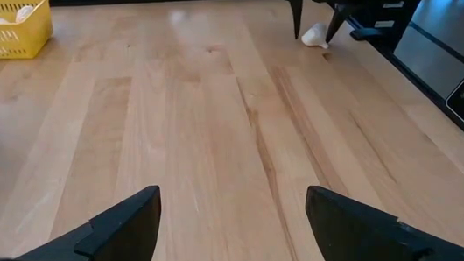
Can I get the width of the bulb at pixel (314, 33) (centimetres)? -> I'd put it at 3.5 centimetres.
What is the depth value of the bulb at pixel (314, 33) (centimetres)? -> Approximately 43.3 centimetres.
